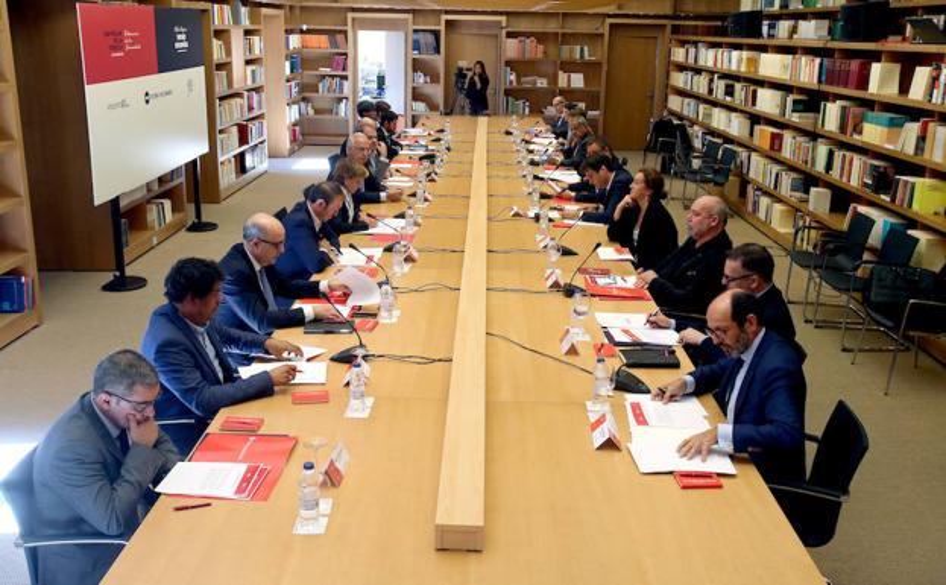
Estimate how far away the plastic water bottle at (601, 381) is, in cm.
325.2
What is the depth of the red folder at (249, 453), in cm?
278.9
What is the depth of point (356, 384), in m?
3.10
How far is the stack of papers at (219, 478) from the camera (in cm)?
259.4
